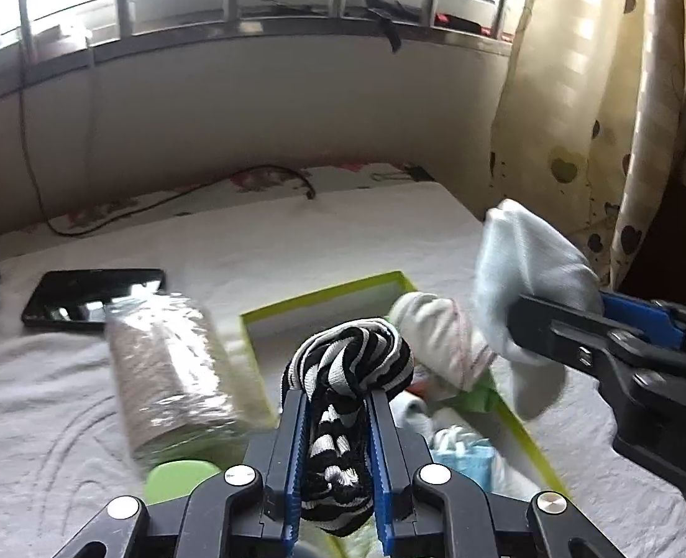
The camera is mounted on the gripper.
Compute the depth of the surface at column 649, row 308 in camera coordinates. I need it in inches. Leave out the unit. 4
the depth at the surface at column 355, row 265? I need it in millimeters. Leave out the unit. 396
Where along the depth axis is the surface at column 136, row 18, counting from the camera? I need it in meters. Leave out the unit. 0.38
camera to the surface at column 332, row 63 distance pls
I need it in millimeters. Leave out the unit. 467
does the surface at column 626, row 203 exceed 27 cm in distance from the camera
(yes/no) yes
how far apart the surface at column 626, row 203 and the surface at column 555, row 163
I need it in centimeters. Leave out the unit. 15
